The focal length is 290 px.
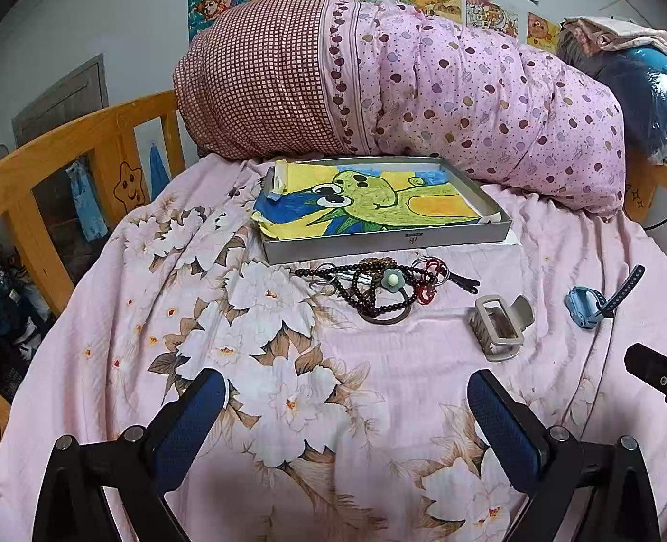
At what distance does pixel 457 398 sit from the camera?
0.20 meters

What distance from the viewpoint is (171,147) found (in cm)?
55.1

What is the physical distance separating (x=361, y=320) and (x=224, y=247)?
0.18m

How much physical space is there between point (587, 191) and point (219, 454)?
69.9cm

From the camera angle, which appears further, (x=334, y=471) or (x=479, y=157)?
(x=479, y=157)

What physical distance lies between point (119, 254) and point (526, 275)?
1.743 ft

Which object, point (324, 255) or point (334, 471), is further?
point (324, 255)

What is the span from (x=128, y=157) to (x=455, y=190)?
599mm

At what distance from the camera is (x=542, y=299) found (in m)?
0.28

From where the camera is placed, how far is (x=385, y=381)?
0.22 m

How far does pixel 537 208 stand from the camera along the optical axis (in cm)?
45.9

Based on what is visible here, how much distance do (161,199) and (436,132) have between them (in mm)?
501

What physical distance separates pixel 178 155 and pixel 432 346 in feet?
2.17

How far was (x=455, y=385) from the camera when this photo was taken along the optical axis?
20.7cm

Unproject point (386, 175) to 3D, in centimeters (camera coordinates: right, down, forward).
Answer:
(10.0, -18.4, 53.3)

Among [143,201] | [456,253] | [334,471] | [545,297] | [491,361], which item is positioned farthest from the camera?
[143,201]

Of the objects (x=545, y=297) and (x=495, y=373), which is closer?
(x=495, y=373)

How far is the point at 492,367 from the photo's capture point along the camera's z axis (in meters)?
0.22

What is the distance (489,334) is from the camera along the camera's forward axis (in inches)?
8.81

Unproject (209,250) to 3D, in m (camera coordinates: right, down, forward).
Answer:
(-0.158, -0.028, 0.349)

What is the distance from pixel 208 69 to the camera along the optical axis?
1.465 feet

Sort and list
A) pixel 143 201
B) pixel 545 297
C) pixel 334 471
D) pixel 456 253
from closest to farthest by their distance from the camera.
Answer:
pixel 334 471, pixel 545 297, pixel 456 253, pixel 143 201

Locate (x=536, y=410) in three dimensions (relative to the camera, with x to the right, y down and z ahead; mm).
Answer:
(170, 115, 180)
